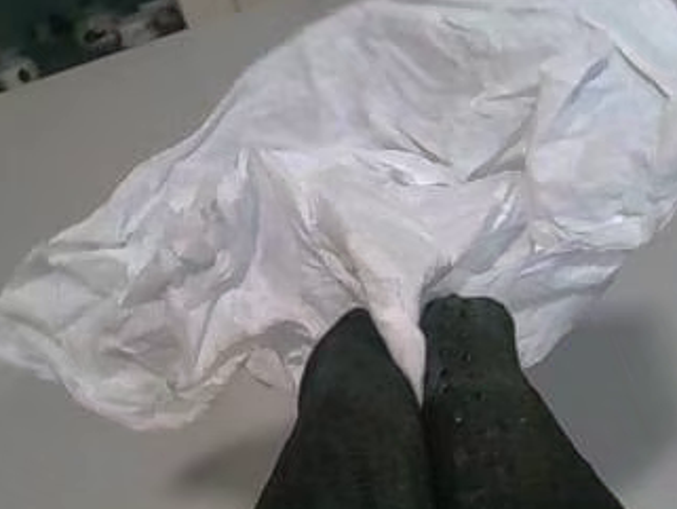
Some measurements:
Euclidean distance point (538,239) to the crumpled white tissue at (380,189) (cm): 2
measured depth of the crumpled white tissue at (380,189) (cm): 12
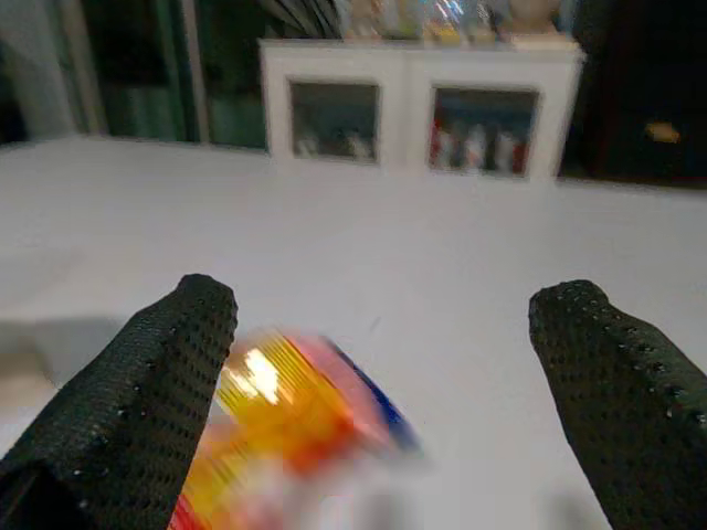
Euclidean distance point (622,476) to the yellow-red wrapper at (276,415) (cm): 16
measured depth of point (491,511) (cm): 18
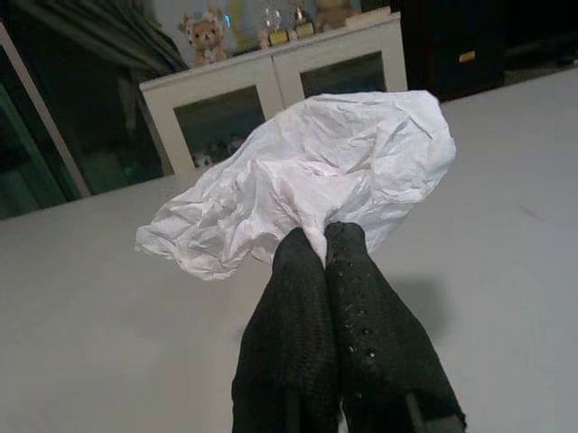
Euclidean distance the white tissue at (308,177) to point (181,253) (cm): 6
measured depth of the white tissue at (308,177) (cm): 12
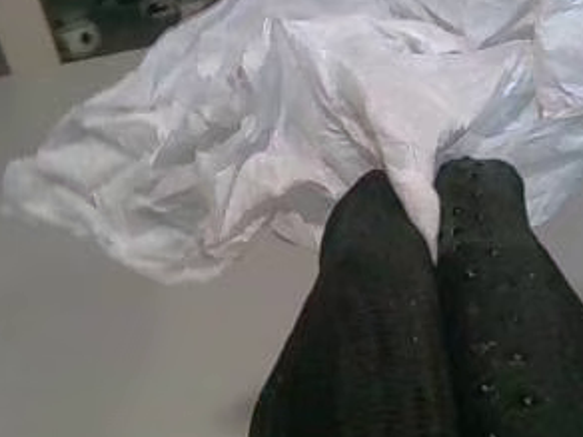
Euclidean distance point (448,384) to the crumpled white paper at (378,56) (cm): 6
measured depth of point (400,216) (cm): 9
